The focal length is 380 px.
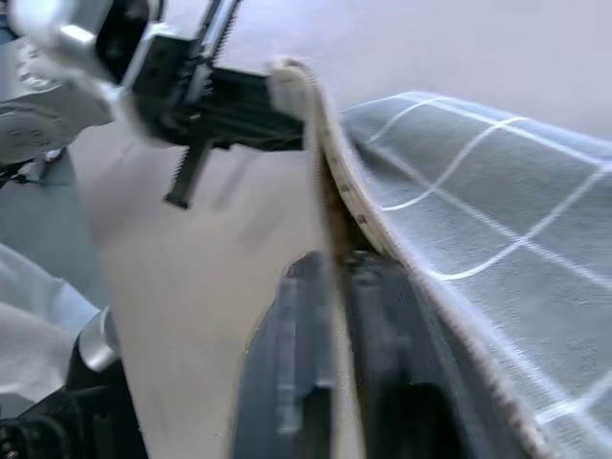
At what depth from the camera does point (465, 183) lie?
0.135m

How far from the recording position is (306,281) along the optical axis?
0.075 m

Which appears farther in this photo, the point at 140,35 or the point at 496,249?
the point at 140,35

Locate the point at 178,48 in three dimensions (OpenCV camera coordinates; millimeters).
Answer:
(-57, -83, 173)

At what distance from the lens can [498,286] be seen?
0.112 m

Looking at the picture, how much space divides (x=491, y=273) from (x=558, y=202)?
33 millimetres

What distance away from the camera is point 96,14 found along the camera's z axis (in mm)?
167

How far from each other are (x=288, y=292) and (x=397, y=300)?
20mm

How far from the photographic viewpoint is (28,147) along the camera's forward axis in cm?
24.8

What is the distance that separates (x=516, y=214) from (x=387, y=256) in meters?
0.064

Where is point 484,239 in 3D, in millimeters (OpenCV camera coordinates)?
(60, 4, 124)

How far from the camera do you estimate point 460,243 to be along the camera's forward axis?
0.126 m

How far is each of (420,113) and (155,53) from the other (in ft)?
0.406

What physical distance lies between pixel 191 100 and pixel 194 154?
2.7cm

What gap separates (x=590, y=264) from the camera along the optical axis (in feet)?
0.355

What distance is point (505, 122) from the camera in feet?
0.496

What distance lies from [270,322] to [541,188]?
0.347ft

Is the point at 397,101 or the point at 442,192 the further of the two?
the point at 397,101

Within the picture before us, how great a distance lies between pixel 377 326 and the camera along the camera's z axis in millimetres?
65

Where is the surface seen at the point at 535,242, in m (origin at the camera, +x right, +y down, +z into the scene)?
(0.073, 0.004, 0.118)
